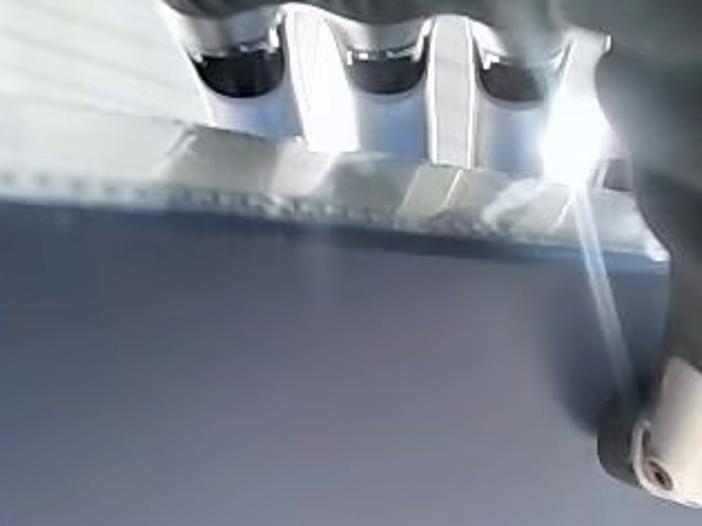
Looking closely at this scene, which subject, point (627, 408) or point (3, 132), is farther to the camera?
point (627, 408)

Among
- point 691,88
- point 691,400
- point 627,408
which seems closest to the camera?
point 691,88

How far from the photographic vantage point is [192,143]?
6.9 centimetres

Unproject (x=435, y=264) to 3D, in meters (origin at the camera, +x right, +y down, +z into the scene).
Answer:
(0.009, 0.000, 0.072)

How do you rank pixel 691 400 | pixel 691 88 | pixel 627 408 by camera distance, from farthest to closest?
pixel 627 408, pixel 691 400, pixel 691 88

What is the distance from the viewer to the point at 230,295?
0.07 m

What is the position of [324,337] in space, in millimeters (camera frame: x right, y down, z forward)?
(-3, 8, 73)

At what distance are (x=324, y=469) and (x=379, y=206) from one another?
1.28 inches

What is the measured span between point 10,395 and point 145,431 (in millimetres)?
12

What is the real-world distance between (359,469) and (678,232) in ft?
0.15

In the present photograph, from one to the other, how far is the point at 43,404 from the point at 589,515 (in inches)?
3.15

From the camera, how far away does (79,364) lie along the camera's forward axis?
0.220ft

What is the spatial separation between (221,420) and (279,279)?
17mm

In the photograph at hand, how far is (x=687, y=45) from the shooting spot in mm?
47

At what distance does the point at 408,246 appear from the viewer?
2.77 inches

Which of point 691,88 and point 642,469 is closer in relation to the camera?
point 691,88

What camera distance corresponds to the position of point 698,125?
1.95 inches

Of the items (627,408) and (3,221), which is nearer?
(3,221)

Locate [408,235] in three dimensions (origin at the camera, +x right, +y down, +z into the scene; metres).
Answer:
(0.006, -0.003, 0.070)

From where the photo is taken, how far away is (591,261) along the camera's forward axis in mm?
79

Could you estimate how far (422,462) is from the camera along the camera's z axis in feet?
0.28

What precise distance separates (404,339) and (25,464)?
0.04m

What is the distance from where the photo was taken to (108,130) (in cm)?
6.7
